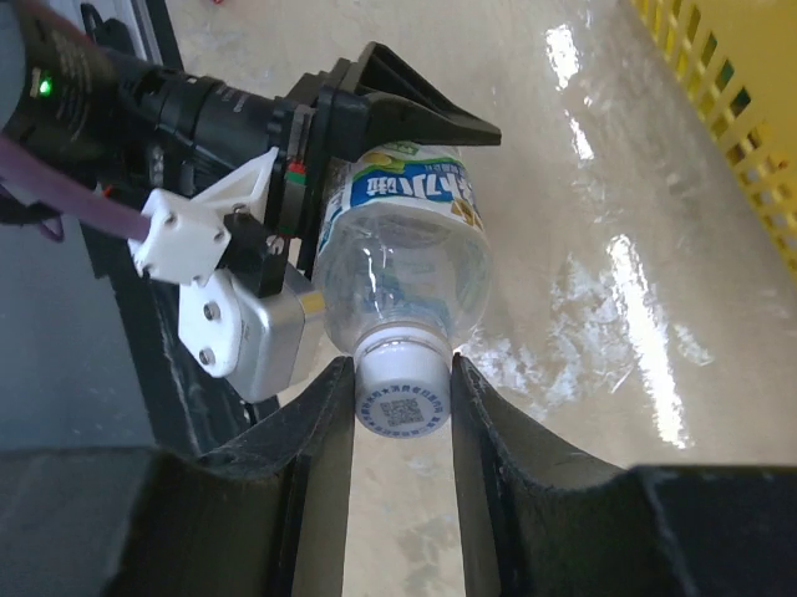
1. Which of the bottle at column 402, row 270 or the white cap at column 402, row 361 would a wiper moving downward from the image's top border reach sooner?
the bottle
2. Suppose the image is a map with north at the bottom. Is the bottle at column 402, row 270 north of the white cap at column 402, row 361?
no
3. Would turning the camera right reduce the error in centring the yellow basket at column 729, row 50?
yes
